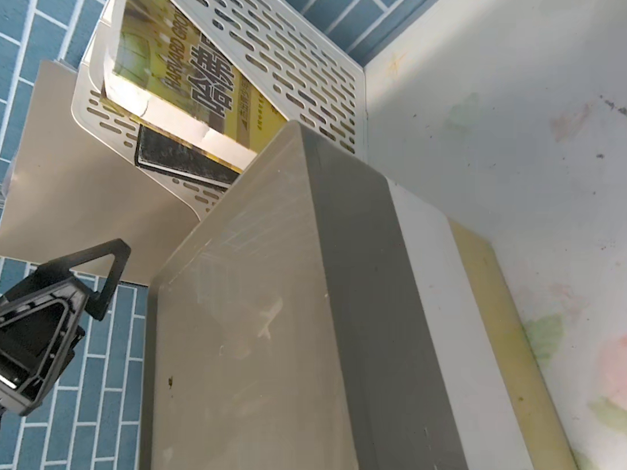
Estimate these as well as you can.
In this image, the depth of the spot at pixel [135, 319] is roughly 87.3 cm.
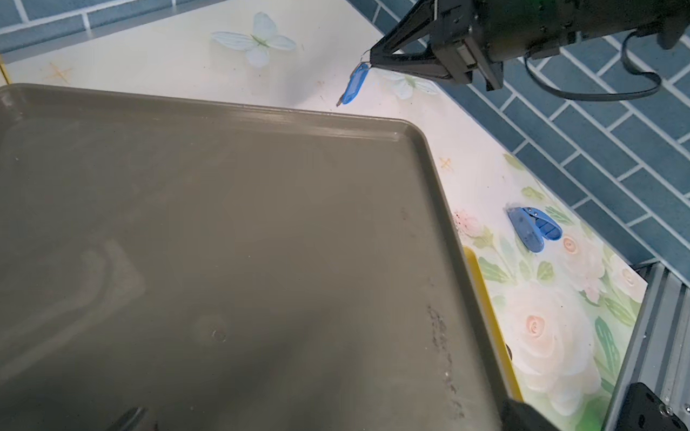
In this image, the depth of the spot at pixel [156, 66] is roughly 42.5 cm.
